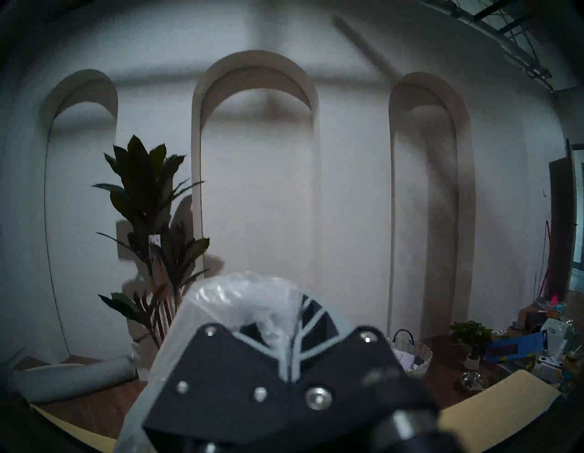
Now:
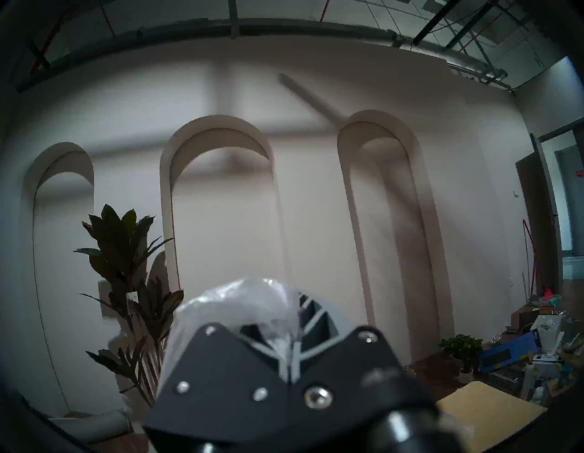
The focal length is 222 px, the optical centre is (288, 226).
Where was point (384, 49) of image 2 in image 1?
[444, 17]
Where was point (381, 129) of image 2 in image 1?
[432, 95]
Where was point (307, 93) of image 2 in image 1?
[362, 42]
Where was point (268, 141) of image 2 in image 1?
[314, 87]
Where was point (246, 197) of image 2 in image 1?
[281, 148]
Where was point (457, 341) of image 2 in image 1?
[469, 326]
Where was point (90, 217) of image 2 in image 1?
[115, 148]
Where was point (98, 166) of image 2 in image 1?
[124, 96]
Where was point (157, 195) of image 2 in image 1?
[188, 133]
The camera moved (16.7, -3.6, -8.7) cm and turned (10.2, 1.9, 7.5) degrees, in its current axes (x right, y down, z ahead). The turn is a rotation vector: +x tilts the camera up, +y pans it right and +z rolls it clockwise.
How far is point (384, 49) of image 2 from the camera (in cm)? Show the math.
Same point in image 1: (444, 17)
Lens distortion: too large to triangulate
Depth ≈ 190.1 cm
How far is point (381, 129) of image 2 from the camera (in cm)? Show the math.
Same point in image 1: (432, 95)
Lens distortion: too large to triangulate
Depth ≈ 196.7 cm
